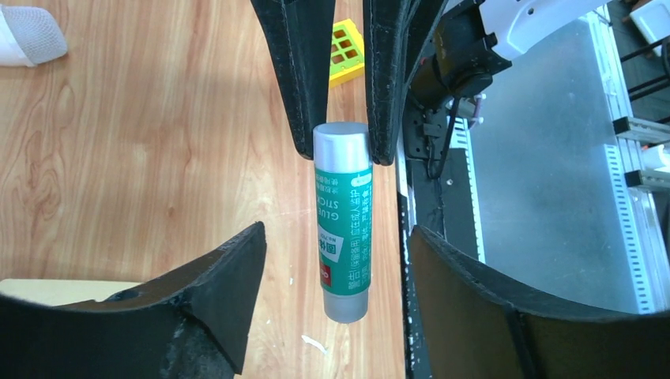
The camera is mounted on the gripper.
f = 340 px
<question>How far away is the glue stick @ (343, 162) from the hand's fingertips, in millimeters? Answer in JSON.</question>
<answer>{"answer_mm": 54}</answer>
